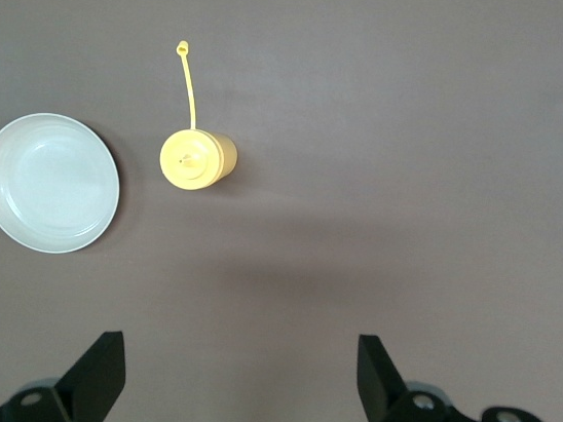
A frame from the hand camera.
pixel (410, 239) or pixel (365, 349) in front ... pixel (365, 349)
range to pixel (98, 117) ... 555 millimeters
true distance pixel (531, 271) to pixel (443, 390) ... 221 millimeters
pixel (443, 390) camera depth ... 612 millimeters
